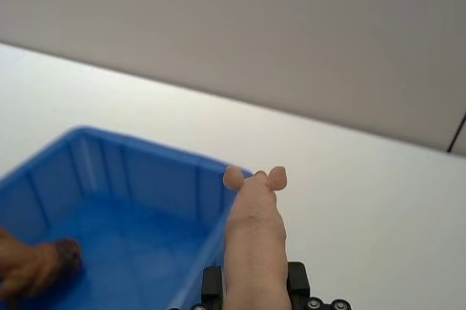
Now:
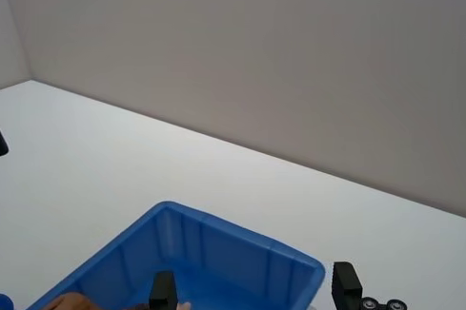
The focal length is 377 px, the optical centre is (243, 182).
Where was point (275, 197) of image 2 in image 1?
[204, 130]
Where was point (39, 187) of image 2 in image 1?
out of view
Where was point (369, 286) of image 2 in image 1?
[301, 203]
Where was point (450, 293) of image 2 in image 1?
[376, 203]
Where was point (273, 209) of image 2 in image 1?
[202, 141]
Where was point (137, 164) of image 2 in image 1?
[51, 107]
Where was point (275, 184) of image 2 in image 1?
[204, 118]
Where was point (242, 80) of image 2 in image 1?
[161, 10]
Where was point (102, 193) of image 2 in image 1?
[11, 137]
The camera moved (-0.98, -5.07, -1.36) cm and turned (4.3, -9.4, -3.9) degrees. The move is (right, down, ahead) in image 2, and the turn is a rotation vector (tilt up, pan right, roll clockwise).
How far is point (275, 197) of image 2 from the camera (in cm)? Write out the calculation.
In image 1: (204, 130)
Lens distortion: small
Without the rotation = (204, 130) rotated by (-4.3, 9.4, 3.9) degrees = (269, 158)
Disparity in y = 158 - 197 = -39 px
Pixels from centre = 158 - 182 = -24 px
Depth = (focal length * move down - pixels from centre * move ahead) / disparity = (377 * (-5.07) - (-24) * (-1.36)) / (-39) = (-1911.39 - 32.64) / (-39) = -1944.03 / (-39) = 49.8 cm
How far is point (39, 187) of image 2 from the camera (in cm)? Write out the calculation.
In image 1: out of view, so can't triangulate
Estimated depth ~ 51.6 cm
